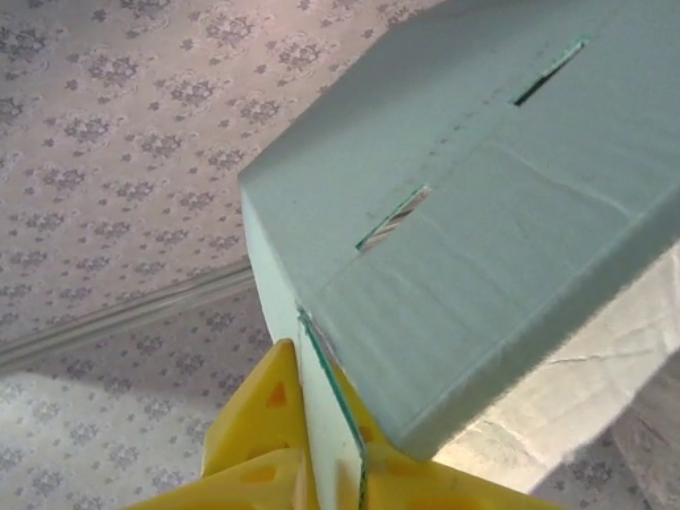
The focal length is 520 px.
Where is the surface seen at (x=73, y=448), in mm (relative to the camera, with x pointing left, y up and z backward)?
(433, -314, -805)

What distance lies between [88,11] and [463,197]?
514 mm

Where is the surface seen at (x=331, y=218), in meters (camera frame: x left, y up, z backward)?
(0.002, 0.010, -0.142)

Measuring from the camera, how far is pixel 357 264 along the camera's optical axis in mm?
115

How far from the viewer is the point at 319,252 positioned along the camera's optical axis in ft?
0.43

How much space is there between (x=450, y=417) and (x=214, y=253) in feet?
2.67

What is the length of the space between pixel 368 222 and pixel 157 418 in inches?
31.45

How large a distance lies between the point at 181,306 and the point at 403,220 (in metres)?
0.85

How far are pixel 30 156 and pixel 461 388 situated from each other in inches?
25.92

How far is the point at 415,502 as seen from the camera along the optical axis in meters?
0.07

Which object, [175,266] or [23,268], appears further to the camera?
[175,266]

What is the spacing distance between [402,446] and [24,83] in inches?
23.44

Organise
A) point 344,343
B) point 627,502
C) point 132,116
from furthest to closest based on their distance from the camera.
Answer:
point 627,502
point 132,116
point 344,343

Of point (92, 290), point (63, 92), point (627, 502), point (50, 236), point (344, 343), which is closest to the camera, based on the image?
point (344, 343)

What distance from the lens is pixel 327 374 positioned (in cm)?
9.8

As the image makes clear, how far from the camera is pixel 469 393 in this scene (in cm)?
7.7

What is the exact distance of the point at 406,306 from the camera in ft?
0.31

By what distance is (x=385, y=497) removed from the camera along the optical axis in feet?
0.23

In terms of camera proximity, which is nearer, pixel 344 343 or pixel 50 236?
pixel 344 343

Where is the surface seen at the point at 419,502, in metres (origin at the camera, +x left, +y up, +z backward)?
(-0.011, -0.034, -0.070)

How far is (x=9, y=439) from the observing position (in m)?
0.83

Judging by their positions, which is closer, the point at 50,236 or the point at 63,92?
the point at 63,92

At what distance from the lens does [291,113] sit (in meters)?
0.67
